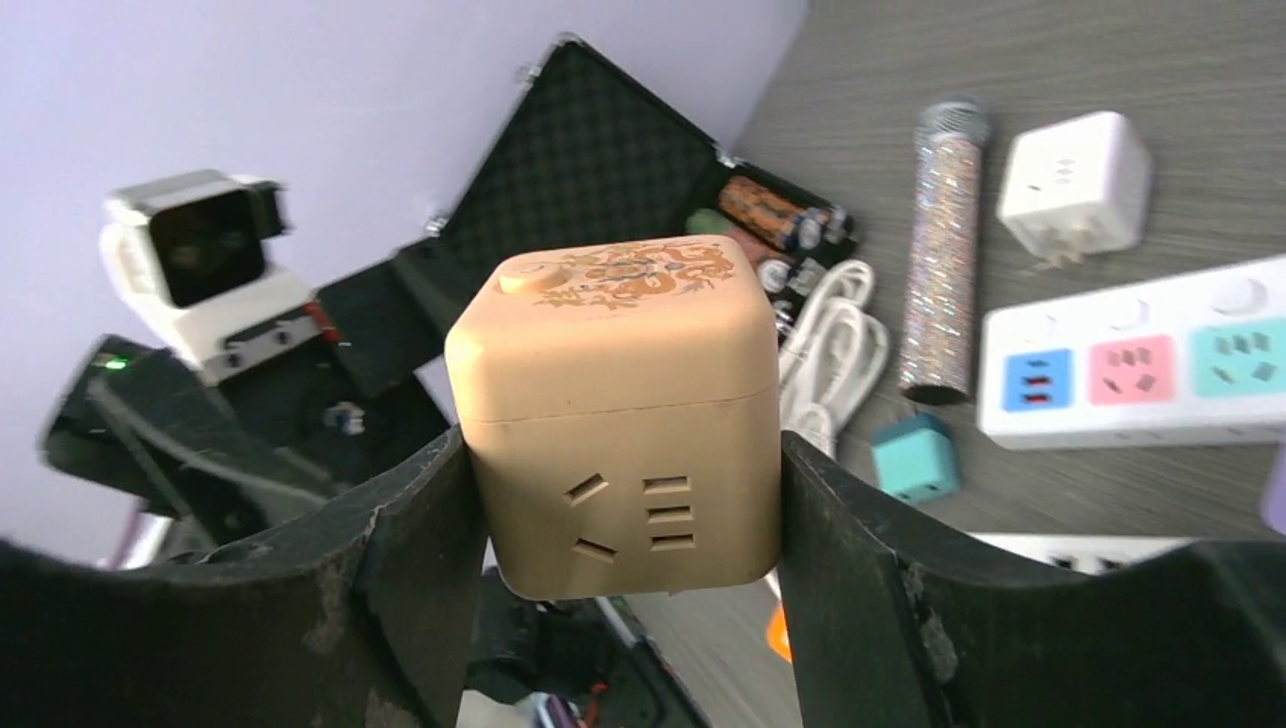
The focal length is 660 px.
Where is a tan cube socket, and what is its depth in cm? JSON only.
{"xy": [622, 417], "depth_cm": 10.9}
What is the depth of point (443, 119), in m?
0.680
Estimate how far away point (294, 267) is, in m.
0.663
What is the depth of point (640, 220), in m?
0.710
